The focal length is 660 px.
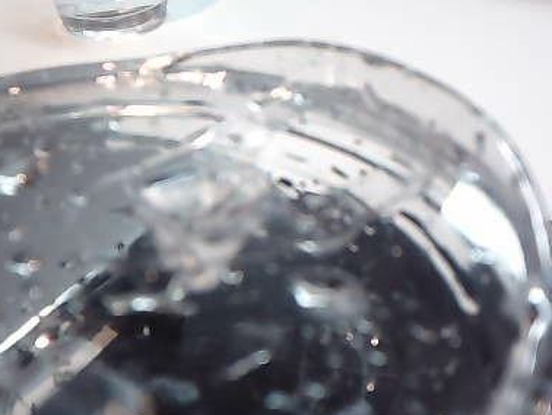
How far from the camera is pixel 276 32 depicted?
384 millimetres

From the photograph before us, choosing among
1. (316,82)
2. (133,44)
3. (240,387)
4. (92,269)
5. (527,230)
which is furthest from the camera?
(133,44)

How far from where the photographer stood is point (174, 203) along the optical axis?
23.3cm

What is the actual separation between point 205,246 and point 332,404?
0.07m

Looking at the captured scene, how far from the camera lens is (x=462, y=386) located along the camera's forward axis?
0.610ft

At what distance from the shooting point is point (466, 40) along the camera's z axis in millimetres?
365

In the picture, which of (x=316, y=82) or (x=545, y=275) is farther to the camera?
(x=316, y=82)

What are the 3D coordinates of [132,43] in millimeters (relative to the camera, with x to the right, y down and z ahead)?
(-82, -94, 378)

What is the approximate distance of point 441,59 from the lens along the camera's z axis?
349 millimetres

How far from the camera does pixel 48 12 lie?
16.62 inches

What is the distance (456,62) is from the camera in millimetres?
345

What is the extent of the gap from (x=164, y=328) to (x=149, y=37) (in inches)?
9.16

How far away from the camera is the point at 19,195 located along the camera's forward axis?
0.23 m

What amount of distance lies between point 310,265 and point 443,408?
0.209 feet

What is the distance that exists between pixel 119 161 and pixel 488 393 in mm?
150

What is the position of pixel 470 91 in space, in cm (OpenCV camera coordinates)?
(8.9, -5.3, 32.0)

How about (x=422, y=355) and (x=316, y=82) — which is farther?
(x=316, y=82)

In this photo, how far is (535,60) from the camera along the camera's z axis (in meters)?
0.34

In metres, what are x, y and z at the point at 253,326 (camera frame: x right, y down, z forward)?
(-0.007, 0.036, 0.200)

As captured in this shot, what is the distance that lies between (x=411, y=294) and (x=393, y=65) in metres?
0.16

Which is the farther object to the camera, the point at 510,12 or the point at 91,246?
the point at 510,12

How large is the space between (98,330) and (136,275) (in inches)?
0.92

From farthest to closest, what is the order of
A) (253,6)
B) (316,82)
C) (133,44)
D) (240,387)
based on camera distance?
1. (253,6)
2. (133,44)
3. (316,82)
4. (240,387)
